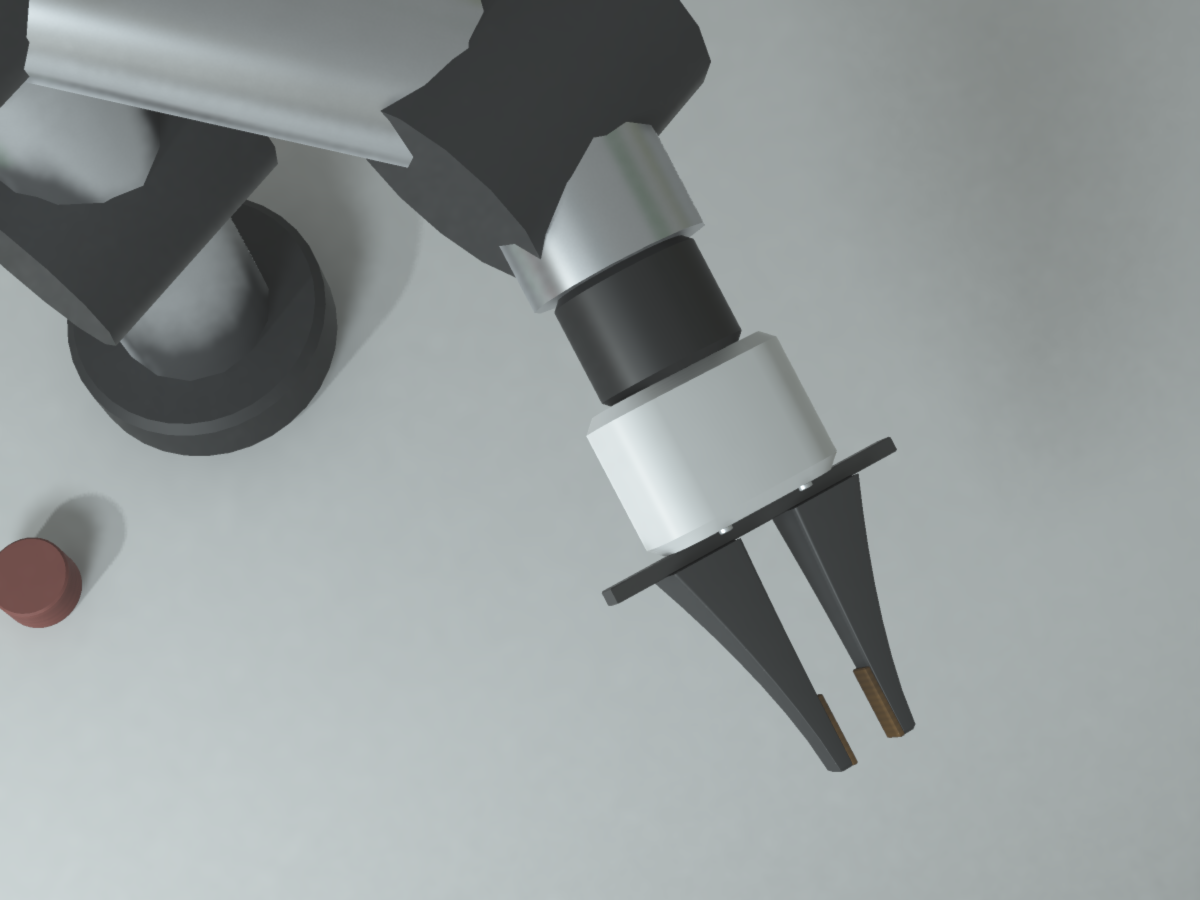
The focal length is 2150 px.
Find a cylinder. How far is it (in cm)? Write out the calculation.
Position in the image: (38, 582)
Endpoints: (41, 538), (41, 627)
Size in pixels = 627 - 538 = 89 px
Actual size ~ 3.9 cm
Distance from the camera = focal length * actual size / size in pixels = 2150 * 3.9 / 89 = 94.2 cm
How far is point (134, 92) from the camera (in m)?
0.714
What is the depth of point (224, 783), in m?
0.919
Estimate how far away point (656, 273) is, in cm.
73.8
